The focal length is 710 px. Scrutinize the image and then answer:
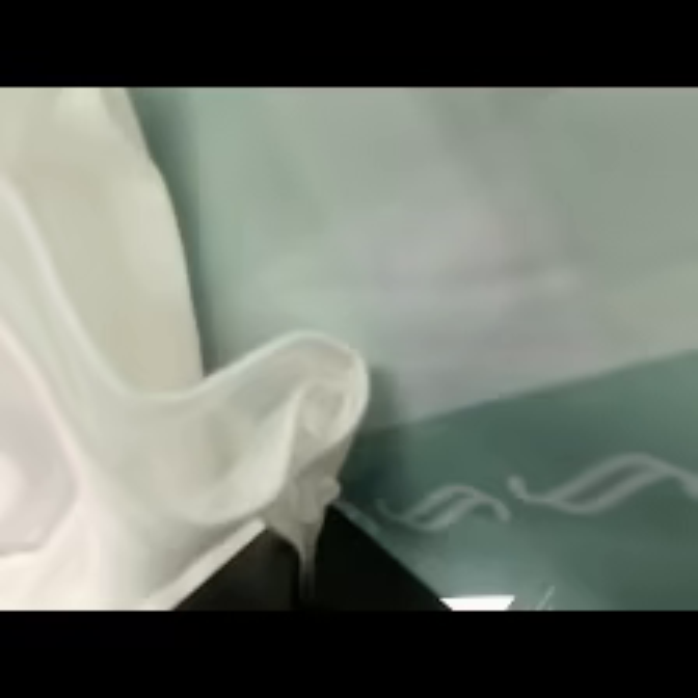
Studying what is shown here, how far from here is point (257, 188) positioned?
0.506ft
